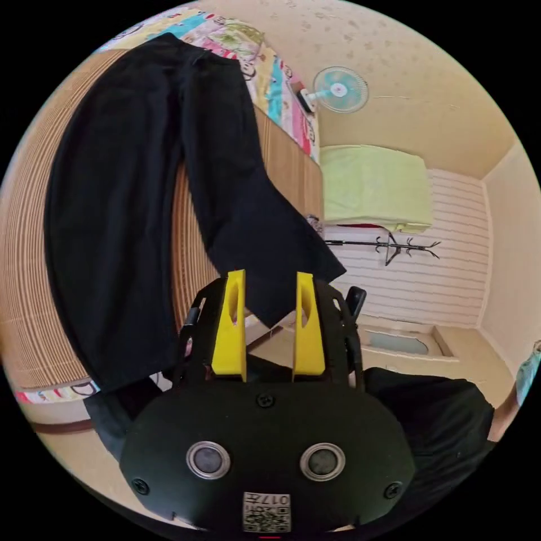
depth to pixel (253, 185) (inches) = 16
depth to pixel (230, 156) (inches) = 13
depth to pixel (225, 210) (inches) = 14
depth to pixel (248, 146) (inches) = 14
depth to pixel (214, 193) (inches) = 13
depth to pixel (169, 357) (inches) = 10
